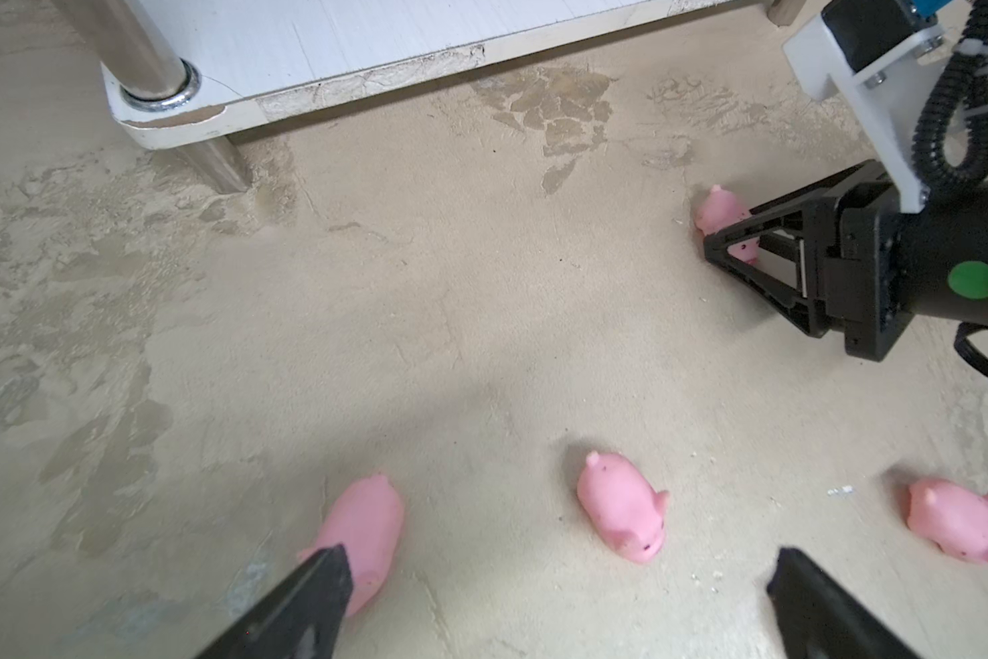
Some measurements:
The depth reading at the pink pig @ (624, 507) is twenty centimetres.
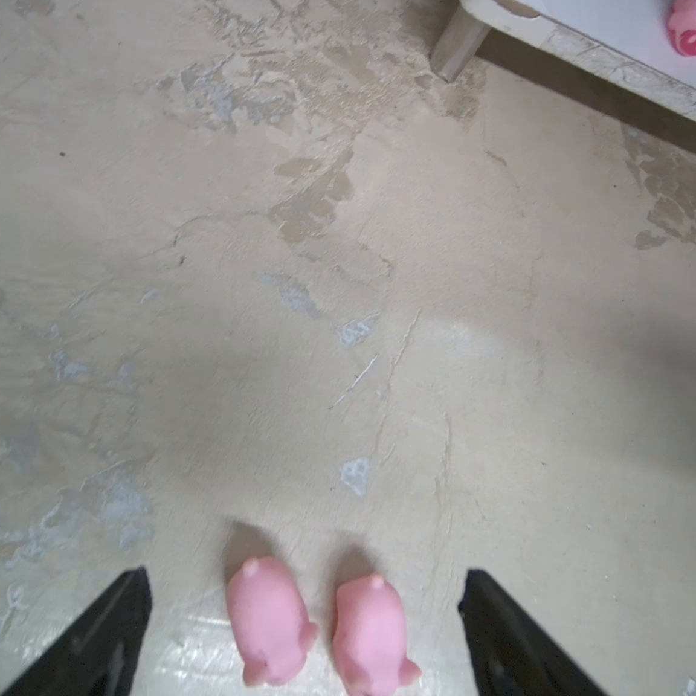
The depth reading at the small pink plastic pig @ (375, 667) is seventeen centimetres.
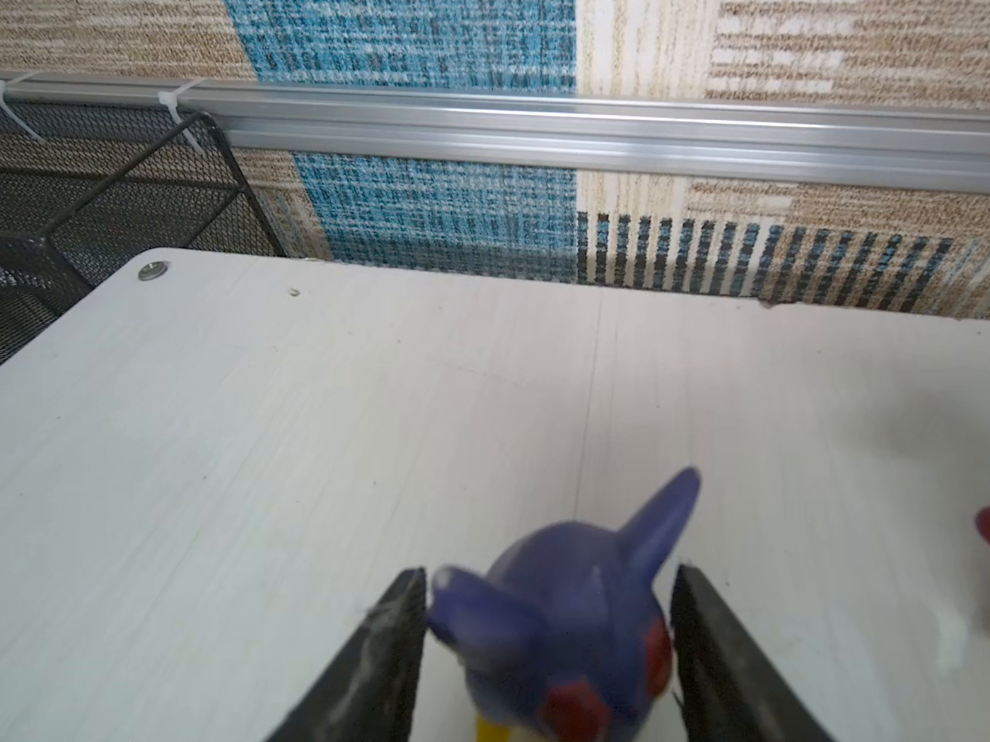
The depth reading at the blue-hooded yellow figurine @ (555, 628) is seven centimetres.
